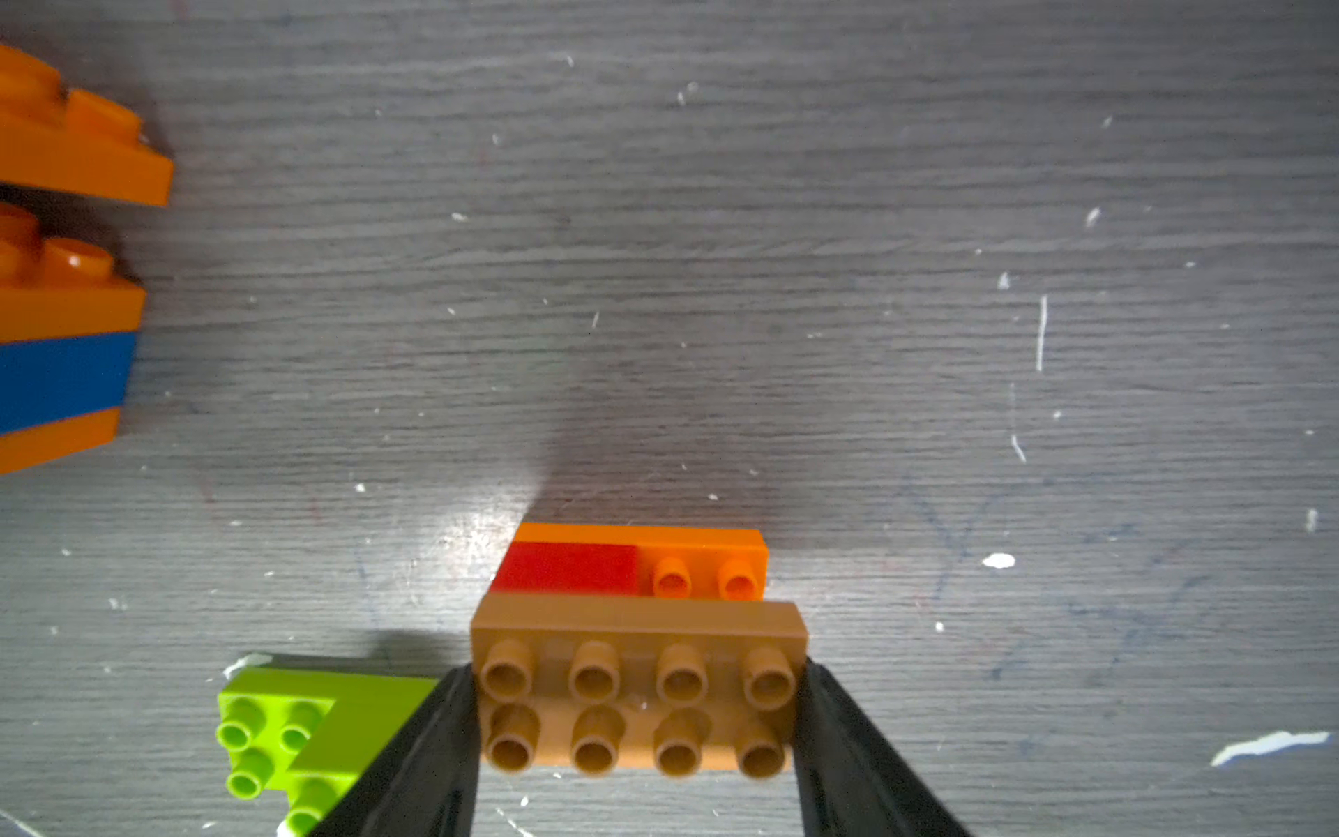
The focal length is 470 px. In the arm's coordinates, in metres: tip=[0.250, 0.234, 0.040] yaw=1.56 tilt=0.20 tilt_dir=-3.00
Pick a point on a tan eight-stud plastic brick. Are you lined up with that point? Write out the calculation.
Tan eight-stud plastic brick: pixel (637, 694)
Going straight down, the gripper lands at: (653, 688)
Offset right in the image: about -0.003 m
Offset up in the image: about 0.007 m
Image right, in the arm's axes = (cos(yaw), sin(yaw)) = (cos(1.56), sin(1.56)) = (0.011, 1.000)
Image up, in the arm's axes = (-sin(yaw), cos(yaw)) = (-1.000, 0.011)
Move = offset right * image right + offset up * image up = -0.003 * (0.011, 1.000) + 0.007 * (-1.000, 0.011) = (-0.007, -0.003) m
New position = tip + move = (0.250, 0.234) + (-0.007, -0.003) = (0.243, 0.231) m
Distance to move = sqrt((-0.007)^2 + (-0.003)^2) = 0.008 m
Lined up (within 0.02 m)? 0.008 < 0.02, so yes
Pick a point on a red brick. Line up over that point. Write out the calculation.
Red brick: pixel (563, 568)
Going straight down, the gripper lands at: (653, 688)
Offset right in the image: about -0.020 m
Offset up in the image: about 0.019 m
Image right, in the arm's axes = (cos(yaw), sin(yaw)) = (cos(1.56), sin(1.56)) = (0.011, 1.000)
Image up, in the arm's axes = (-sin(yaw), cos(yaw)) = (-1.000, 0.011)
Move = offset right * image right + offset up * image up = -0.020 * (0.011, 1.000) + 0.019 * (-1.000, 0.011) = (-0.019, -0.020) m
New position = tip + move = (0.250, 0.234) + (-0.019, -0.020) = (0.231, 0.214) m
Distance to move = sqrt((-0.019)^2 + (-0.020)^2) = 0.028 m
Lined up before moving (within 0.02 m)? 0.028 >= 0.02, so no
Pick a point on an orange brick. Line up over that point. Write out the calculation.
Orange brick: pixel (697, 572)
Going straight down, the gripper lands at: (653, 688)
Offset right in the image: about 0.009 m
Offset up in the image: about 0.014 m
Image right, in the arm's axes = (cos(yaw), sin(yaw)) = (cos(1.56), sin(1.56)) = (0.011, 1.000)
Image up, in the arm's axes = (-sin(yaw), cos(yaw)) = (-1.000, 0.011)
Move = offset right * image right + offset up * image up = 0.009 * (0.011, 1.000) + 0.014 * (-1.000, 0.011) = (-0.014, 0.009) m
New position = tip + move = (0.250, 0.234) + (-0.014, 0.009) = (0.236, 0.243) m
Distance to move = sqrt((-0.014)^2 + 0.009^2) = 0.017 m
Lined up before moving (within 0.02 m)? 0.017 < 0.02, so yes
